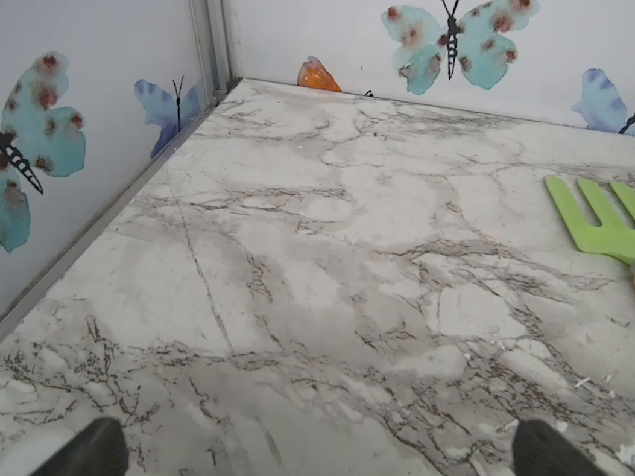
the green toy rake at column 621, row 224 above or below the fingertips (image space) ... above
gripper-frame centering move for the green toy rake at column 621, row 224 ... right by 22.9 centimeters, down by 6.1 centimeters
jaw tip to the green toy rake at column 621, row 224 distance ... 31.1 centimeters
